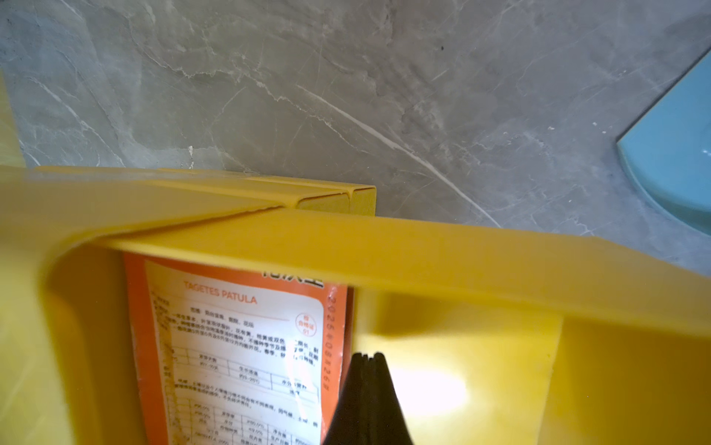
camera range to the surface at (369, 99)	24.0 cm
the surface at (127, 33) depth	31.0 cm
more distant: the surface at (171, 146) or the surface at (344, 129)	the surface at (171, 146)
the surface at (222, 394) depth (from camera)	11.3 cm
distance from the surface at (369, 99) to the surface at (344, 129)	3.6 cm
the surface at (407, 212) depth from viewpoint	24.6 cm
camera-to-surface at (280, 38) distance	25.5 cm
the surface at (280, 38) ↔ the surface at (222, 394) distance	28.8 cm
